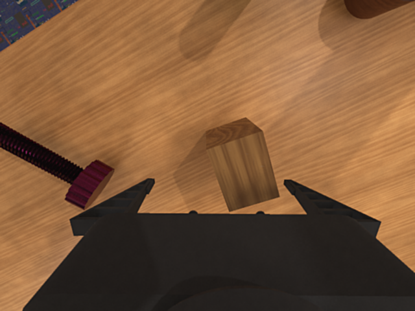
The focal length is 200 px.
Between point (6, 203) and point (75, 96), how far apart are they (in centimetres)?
16.4

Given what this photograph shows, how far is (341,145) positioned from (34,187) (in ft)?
1.148

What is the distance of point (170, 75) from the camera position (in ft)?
0.623

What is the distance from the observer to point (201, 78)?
191 millimetres

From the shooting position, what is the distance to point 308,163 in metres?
0.222

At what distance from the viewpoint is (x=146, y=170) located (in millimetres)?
223

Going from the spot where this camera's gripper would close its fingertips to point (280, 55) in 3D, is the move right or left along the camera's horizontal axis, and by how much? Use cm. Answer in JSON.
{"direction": "right", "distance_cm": 5.9}

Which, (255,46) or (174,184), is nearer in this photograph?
(255,46)

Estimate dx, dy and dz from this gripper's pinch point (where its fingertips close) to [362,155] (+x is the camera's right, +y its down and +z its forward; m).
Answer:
(0.162, -0.022, 0.054)

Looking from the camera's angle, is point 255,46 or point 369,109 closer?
point 255,46

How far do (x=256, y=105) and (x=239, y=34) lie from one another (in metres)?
0.066

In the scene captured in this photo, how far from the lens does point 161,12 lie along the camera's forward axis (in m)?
0.173

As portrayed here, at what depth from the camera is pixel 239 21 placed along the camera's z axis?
0.175 m

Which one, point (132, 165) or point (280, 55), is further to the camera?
point (132, 165)

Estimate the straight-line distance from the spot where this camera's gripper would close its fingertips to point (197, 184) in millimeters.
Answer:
69

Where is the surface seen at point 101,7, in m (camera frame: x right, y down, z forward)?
(-0.092, -0.128, 0.171)

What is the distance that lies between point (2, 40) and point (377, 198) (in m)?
1.566

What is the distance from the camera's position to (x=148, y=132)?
0.683 feet

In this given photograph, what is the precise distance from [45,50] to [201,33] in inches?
5.67

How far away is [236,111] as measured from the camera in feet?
0.662

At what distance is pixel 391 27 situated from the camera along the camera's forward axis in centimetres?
17.8

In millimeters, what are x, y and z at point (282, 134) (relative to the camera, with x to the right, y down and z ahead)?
(80, -23, 210)

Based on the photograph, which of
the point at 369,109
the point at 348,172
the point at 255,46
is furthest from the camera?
the point at 348,172

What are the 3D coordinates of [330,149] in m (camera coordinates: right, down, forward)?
(0.135, -0.007, 0.217)

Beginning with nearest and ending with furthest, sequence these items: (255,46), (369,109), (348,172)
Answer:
1. (255,46)
2. (369,109)
3. (348,172)

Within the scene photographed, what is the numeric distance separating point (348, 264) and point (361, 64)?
0.654 ft
